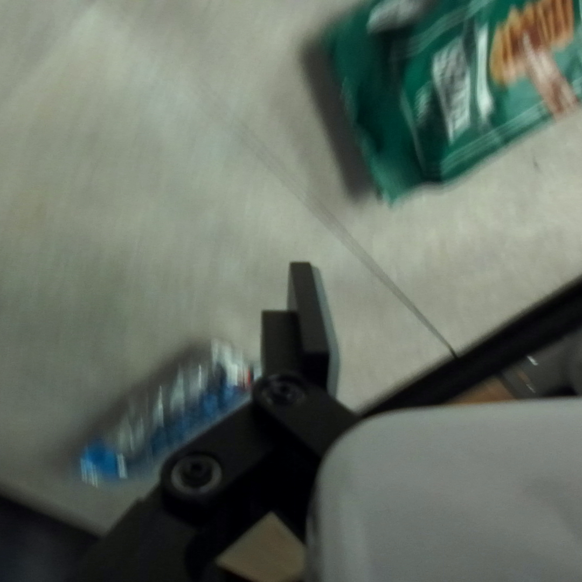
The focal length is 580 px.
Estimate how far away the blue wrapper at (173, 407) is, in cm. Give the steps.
True span ~ 13.1 cm
Edge pixels: (81, 477), (242, 355)
Apparent span = sqrt((242 - 81)**2 + (477 - 355)**2) = 202 px
Depth = focal length * true span / apparent span = 580 * 13.1 / 202 = 37.6 cm
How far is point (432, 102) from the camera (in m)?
0.238
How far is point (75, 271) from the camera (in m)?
0.308
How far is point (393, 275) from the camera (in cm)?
33.1
